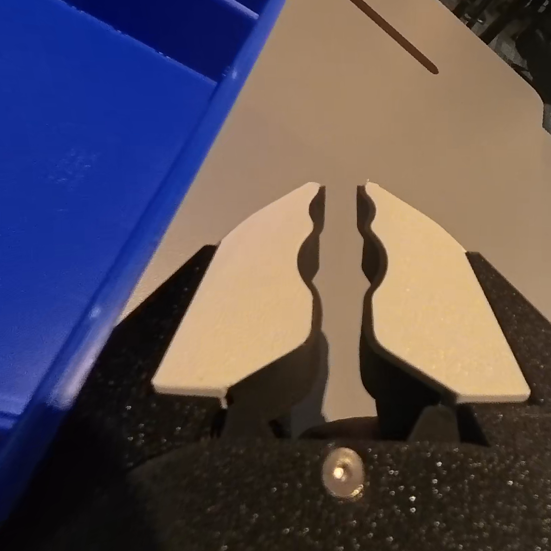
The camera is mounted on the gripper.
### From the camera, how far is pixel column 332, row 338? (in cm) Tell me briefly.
Pixel column 332, row 338 appears at a camera distance of 19.8cm.

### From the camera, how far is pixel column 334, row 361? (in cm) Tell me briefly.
Pixel column 334, row 361 appears at a camera distance of 19.4cm.

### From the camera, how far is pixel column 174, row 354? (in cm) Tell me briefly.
Pixel column 174, row 354 appears at a camera distance of 7.5cm.

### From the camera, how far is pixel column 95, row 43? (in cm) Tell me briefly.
Pixel column 95, row 43 appears at a camera distance of 20.2cm.

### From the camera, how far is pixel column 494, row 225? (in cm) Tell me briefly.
Pixel column 494, row 225 appears at a camera distance of 29.2cm.

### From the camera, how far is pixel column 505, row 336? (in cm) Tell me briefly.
Pixel column 505, row 336 appears at a camera distance of 6.7cm.

